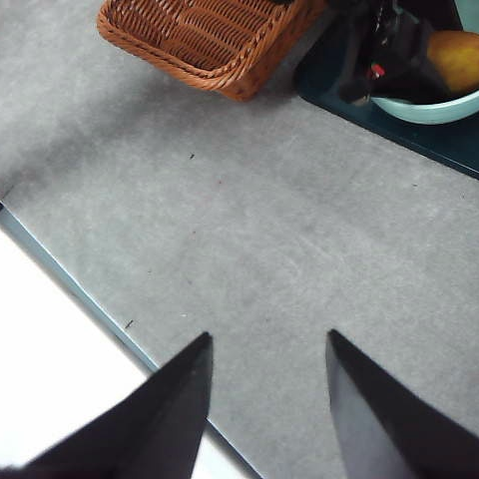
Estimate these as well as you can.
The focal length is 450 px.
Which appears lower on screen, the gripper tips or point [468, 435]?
Point [468, 435] is lower in the photo.
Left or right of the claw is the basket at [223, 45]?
My answer: left.
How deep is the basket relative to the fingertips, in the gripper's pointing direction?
371mm from the fingertips.
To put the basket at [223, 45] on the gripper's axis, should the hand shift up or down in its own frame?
Go up.
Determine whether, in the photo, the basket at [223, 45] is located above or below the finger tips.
In the photo, the basket at [223, 45] is above the finger tips.
